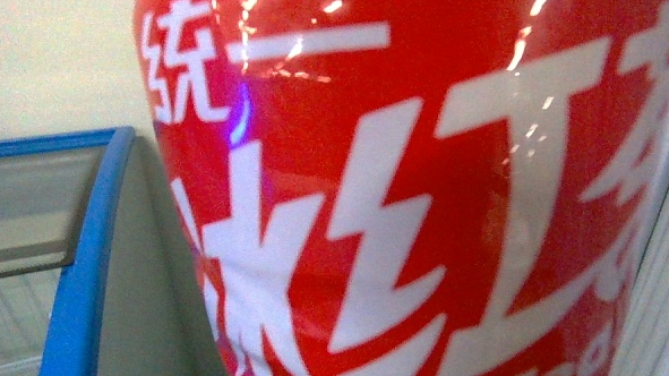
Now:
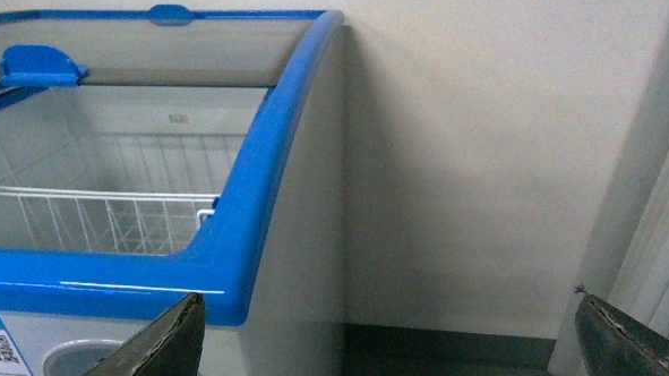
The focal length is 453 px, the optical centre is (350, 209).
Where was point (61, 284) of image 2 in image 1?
out of view
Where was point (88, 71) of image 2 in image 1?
out of view
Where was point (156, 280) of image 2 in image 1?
out of view
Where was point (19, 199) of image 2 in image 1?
out of view
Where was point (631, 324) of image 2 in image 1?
on the gripper
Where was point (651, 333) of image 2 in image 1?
on the gripper
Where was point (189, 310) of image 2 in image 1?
on the gripper
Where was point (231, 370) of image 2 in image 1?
out of view
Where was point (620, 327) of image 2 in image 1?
on the gripper
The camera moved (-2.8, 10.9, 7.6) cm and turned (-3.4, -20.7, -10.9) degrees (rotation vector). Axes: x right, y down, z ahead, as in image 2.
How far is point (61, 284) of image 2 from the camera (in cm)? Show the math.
Match in image 1: out of view, so can't triangulate
Depth by eye ≈ 25.1 cm
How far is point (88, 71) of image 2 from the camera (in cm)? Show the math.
Match in image 1: out of view, so can't triangulate
Depth by eye ≈ 47.6 cm
